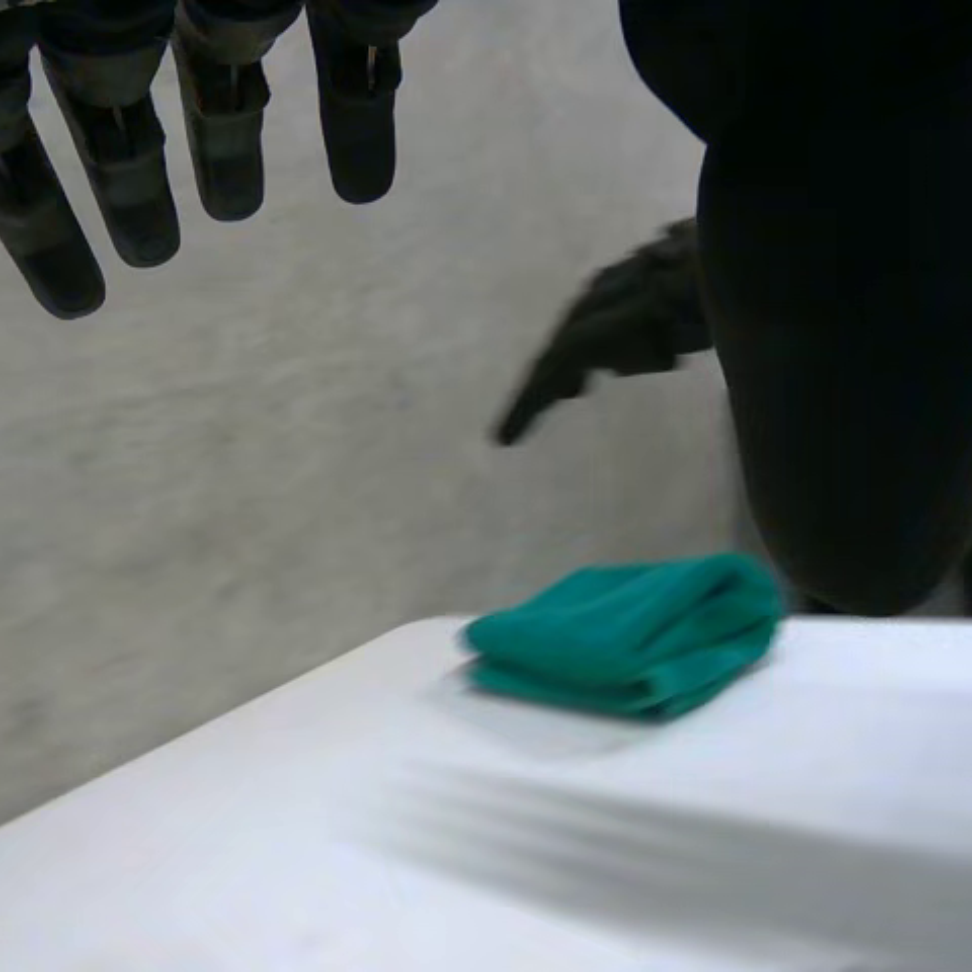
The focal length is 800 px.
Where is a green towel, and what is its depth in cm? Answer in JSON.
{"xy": [638, 638], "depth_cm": 50.2}
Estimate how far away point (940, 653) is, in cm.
50.4
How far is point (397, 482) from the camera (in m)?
0.930
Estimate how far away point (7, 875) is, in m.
0.510
